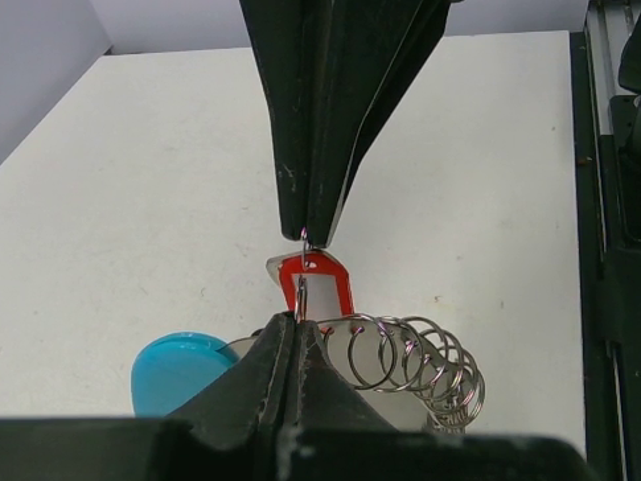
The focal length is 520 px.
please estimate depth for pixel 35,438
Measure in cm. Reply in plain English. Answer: 3.2 cm, roughly.
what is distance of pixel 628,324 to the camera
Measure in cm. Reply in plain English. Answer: I'd say 37.6 cm.
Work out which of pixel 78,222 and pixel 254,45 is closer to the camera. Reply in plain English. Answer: The nearer one is pixel 254,45.
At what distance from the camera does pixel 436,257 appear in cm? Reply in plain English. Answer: Somewhere near 45.1 cm.
